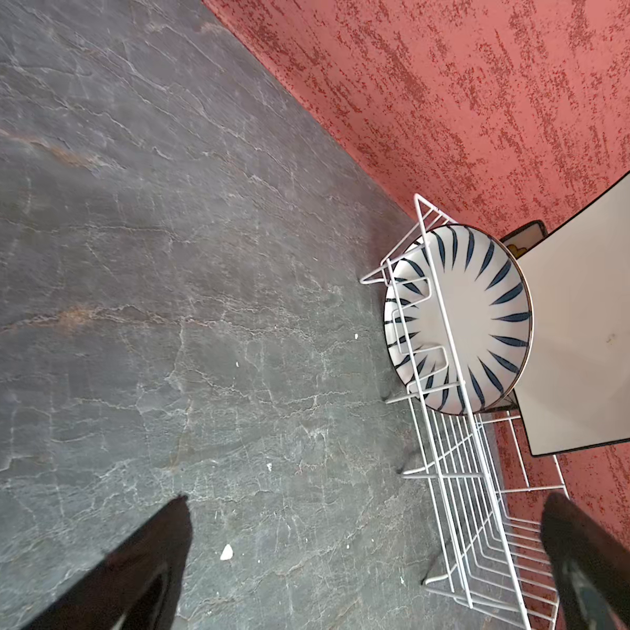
round streaked plate pixel: x=466, y=316
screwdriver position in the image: Not in frame.
